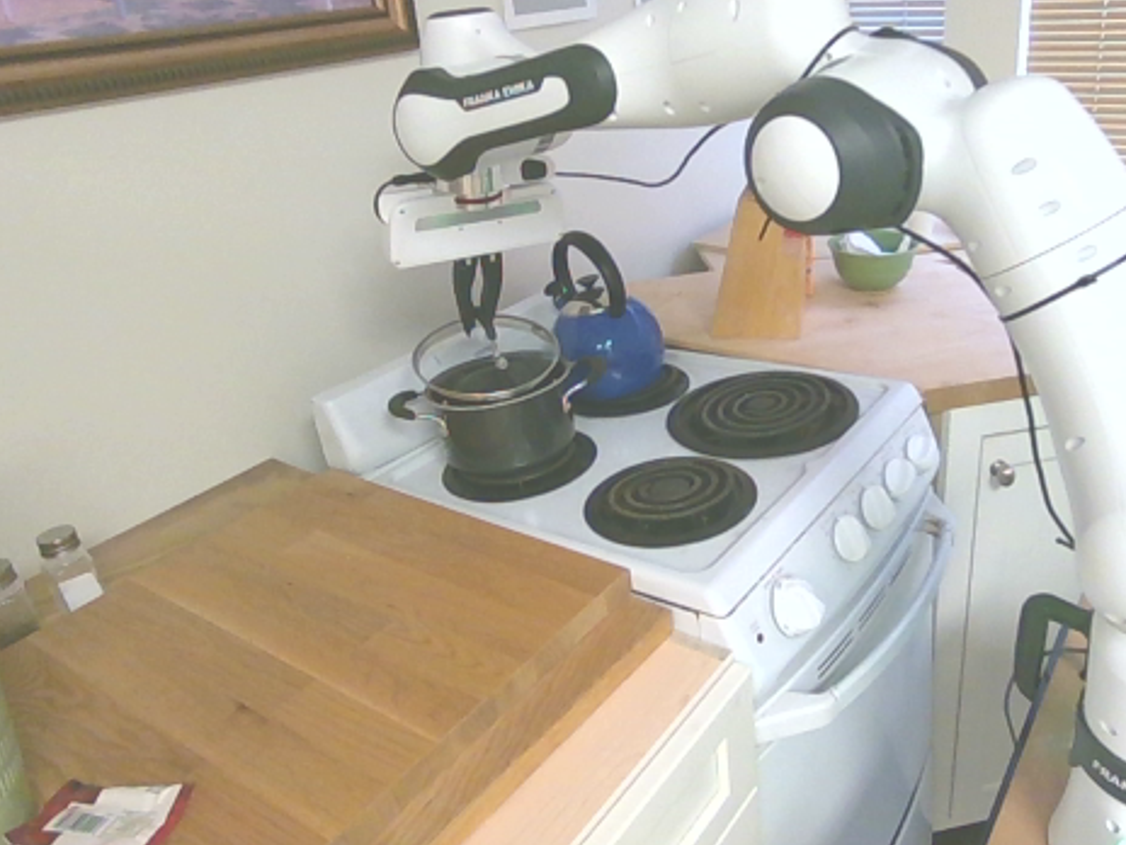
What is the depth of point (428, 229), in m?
1.019
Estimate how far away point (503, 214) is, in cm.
105.6
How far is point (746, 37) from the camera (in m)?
0.678
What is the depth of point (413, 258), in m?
1.026
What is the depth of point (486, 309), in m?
1.104
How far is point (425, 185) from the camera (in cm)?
101.2
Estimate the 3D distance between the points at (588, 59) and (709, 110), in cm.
10.1
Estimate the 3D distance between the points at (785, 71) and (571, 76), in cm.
17.2
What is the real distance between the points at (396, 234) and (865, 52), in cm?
53.5
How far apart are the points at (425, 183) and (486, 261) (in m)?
0.112
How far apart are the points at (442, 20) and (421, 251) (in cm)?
23.5
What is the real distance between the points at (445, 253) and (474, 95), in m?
0.267
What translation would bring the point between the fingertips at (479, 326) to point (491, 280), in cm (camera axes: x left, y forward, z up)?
-1.9, -3.1, 5.0
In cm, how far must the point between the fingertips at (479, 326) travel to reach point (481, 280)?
6.3
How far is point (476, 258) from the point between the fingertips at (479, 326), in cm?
8.5
